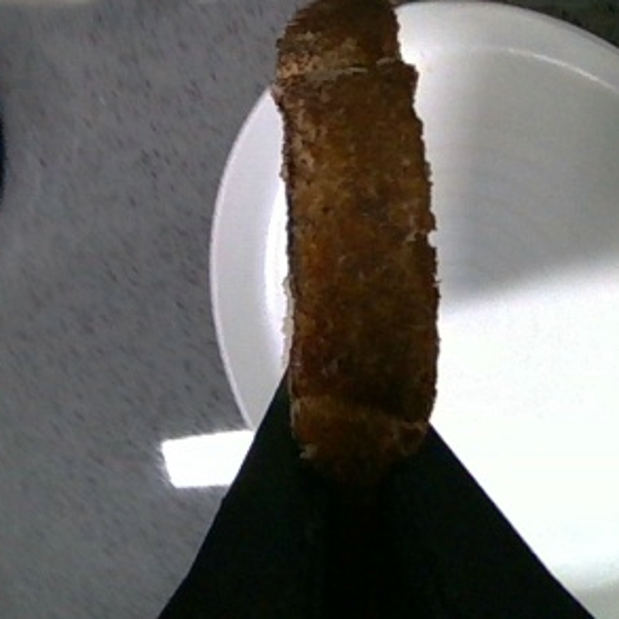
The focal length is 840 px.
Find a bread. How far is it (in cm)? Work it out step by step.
Pixel: (355, 170)
Edges: (288, 240), (427, 233)
Span in the image = √((427 − 288)² + (240 − 233)²) = 139 px
Actual span ≈ 1.4 cm
Depth = focal length × actual span / span in the image = 840 × 1.4 / 139 = 8.5 cm
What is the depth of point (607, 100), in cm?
21.7
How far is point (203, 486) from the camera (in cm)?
36.0
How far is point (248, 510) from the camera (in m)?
0.07
